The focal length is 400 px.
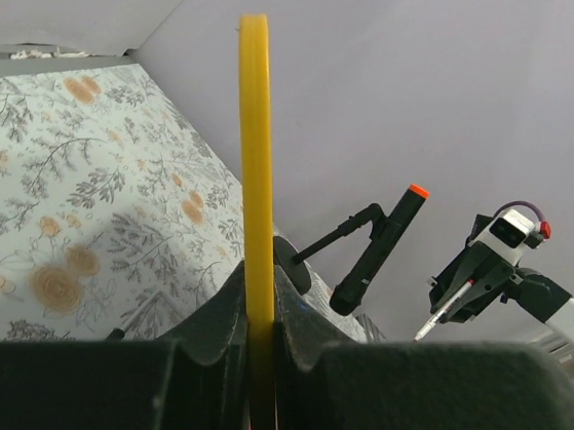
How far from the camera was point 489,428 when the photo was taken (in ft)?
0.097

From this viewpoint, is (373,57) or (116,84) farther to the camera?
(373,57)

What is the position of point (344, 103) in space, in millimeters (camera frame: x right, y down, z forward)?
(107, -209, 763)

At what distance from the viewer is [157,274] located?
396 mm

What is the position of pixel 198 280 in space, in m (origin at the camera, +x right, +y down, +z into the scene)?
(-0.101, 0.075, 0.453)

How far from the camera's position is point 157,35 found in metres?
0.734

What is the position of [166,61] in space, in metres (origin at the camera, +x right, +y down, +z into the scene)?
(-0.227, -0.291, 0.750)

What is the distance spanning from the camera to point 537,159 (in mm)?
781

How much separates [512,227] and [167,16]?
2.166 feet

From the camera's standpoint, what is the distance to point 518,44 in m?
0.709

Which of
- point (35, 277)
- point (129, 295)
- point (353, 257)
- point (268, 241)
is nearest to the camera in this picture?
point (268, 241)

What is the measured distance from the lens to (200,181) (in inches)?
24.67

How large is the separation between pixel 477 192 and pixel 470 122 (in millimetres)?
141

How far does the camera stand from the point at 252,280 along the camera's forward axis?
0.094 meters

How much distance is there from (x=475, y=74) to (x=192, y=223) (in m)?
0.567

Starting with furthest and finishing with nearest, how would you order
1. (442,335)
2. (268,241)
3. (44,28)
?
(442,335)
(44,28)
(268,241)

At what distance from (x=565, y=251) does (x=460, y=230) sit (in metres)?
0.218

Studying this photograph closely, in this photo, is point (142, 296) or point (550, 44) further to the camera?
point (550, 44)

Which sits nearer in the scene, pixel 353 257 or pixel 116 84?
pixel 116 84

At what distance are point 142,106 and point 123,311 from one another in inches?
15.05

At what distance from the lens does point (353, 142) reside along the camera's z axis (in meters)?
0.790

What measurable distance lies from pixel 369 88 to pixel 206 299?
1.664 feet

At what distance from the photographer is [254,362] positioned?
0.306ft
